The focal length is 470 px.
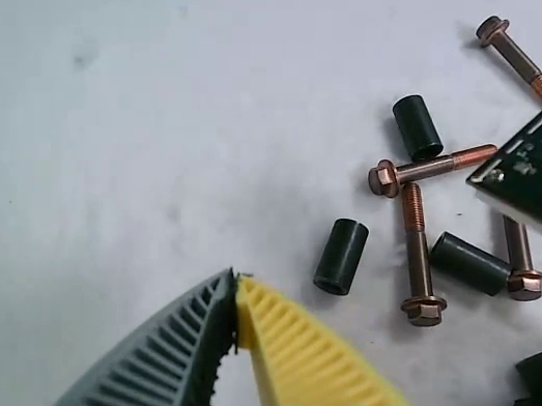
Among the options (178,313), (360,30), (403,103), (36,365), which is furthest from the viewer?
(360,30)

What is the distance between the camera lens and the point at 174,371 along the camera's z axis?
0.091 m

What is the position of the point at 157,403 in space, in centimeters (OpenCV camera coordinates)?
(-2.1, 3.6, 8.4)

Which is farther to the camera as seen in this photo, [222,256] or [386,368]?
[222,256]

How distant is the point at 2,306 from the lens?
0.733ft

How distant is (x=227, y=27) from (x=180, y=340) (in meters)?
0.252

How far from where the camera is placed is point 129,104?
10.95 inches

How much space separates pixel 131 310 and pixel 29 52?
18.4 centimetres

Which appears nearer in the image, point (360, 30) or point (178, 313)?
point (178, 313)

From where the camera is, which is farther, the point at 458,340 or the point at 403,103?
the point at 403,103

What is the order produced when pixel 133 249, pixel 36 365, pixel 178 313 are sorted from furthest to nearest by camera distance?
pixel 133 249 > pixel 36 365 > pixel 178 313

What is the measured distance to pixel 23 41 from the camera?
30.0 centimetres

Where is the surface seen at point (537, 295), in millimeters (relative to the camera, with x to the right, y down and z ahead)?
(123, 43, 217)

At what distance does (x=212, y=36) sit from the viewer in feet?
0.993

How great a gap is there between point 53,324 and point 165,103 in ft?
0.448

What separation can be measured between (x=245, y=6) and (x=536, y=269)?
236 mm

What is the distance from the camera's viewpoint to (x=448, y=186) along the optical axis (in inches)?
9.98

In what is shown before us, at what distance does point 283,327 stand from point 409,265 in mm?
133

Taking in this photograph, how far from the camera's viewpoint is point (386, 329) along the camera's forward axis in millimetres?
220

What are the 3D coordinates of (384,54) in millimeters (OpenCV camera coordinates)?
(71, -93, 296)

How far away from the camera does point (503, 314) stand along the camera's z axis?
0.732 ft

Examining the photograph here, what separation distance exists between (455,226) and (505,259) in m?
0.028

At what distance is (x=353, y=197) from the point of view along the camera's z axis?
0.822ft
